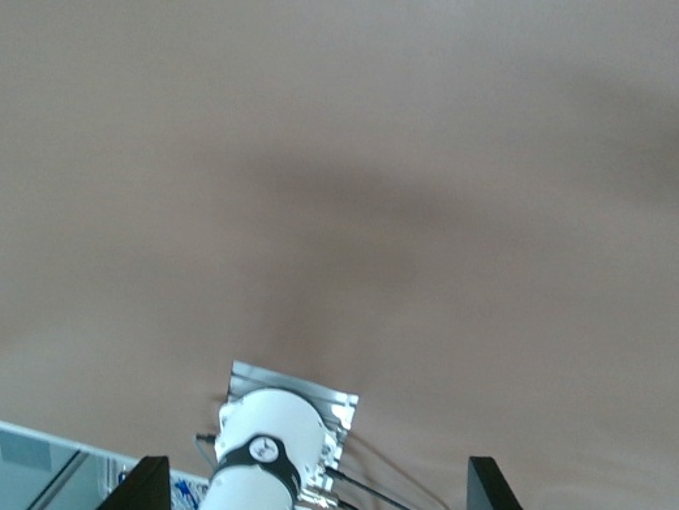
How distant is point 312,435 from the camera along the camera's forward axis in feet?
2.403

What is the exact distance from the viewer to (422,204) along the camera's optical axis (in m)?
0.618

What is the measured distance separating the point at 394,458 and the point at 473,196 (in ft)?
1.441

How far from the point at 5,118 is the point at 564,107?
26.63 inches

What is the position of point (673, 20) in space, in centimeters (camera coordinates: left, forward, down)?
(-33.6, 50.7, -23.6)

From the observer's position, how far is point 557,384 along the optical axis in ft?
2.267

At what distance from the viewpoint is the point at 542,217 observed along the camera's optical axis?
1.981ft

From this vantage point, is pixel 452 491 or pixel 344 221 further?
pixel 452 491

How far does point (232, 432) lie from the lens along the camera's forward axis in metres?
0.713

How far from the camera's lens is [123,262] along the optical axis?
0.713 m

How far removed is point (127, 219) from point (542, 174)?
53.3 centimetres

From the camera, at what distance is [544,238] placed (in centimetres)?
61.4

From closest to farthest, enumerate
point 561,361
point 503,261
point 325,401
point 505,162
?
point 505,162, point 503,261, point 561,361, point 325,401

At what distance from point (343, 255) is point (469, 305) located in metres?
0.181

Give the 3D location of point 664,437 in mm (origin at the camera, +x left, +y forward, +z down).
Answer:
(-469, 701, 264)

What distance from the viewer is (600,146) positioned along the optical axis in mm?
564

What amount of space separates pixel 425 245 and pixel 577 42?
0.907 feet

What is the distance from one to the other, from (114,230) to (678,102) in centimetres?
70.0

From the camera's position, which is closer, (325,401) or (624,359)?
(624,359)

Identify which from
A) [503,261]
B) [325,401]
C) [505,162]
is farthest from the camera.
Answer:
[325,401]

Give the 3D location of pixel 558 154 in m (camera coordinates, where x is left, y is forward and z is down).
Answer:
(-0.250, 0.573, -0.114)

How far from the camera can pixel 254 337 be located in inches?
28.80

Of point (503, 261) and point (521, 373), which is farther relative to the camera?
point (521, 373)
